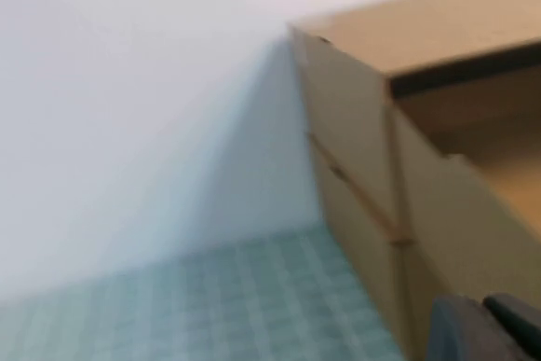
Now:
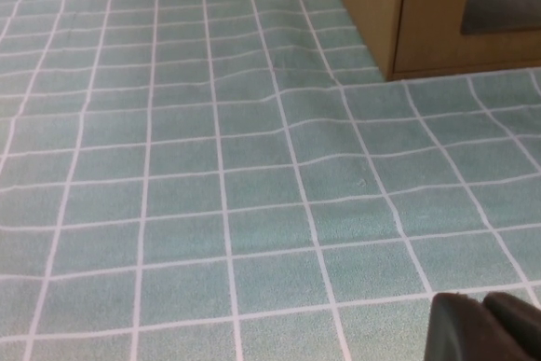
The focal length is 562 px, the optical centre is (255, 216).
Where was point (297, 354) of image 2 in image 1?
out of view
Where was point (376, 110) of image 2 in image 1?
out of view
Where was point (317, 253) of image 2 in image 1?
out of view
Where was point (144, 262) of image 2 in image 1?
out of view
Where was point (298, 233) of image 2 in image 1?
out of view
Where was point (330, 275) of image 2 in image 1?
out of view
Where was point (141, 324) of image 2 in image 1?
out of view
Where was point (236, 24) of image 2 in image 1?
[281, 320]
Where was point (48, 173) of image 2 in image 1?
out of view
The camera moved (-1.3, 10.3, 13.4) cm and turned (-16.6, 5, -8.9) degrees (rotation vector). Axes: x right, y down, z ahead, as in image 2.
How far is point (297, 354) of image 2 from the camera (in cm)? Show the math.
Match in image 1: out of view, so can't triangulate
Depth by eye ≈ 24.8 cm
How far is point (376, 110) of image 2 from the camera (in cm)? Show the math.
Match in image 1: out of view, so can't triangulate
Depth by eye ≈ 39.7 cm
